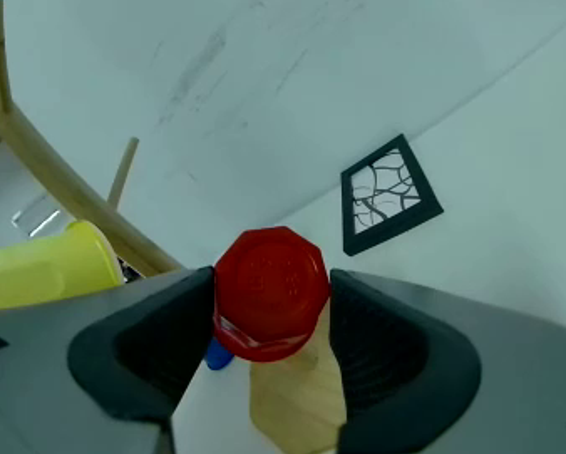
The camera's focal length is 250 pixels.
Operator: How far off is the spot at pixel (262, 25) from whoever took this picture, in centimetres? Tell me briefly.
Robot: Looking through the camera, the spot at pixel (262, 25) is about 24.8 cm away.
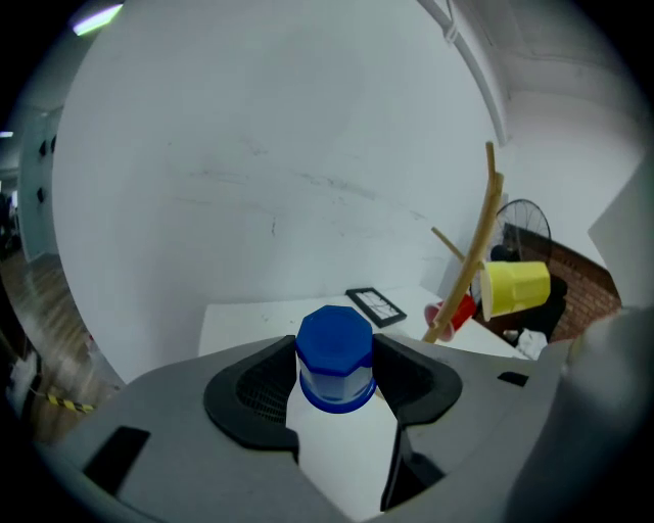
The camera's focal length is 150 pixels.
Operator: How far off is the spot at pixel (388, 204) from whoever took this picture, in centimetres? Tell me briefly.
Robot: Looking through the camera, the spot at pixel (388, 204) is about 40.6 cm away.
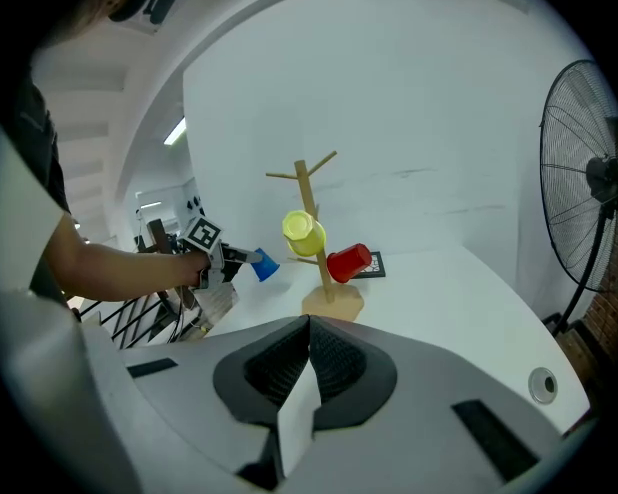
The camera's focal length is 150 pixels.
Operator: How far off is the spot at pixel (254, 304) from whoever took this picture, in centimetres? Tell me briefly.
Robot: Looking through the camera, the spot at pixel (254, 304) is about 45.1 cm away.
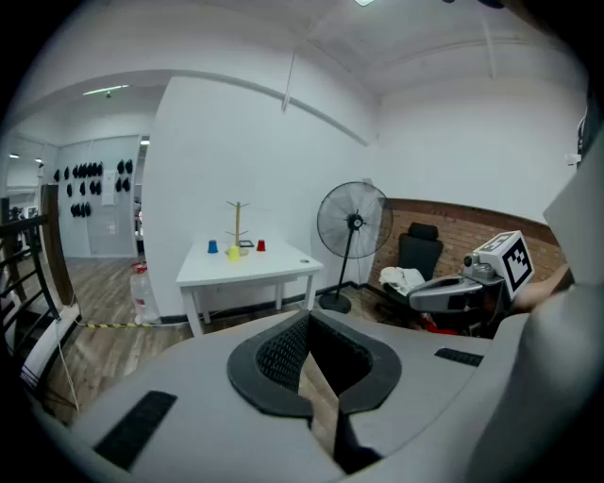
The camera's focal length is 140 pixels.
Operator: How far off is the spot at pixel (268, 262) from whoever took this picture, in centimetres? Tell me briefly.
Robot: Looking through the camera, the spot at pixel (268, 262) is about 84.5 cm away.
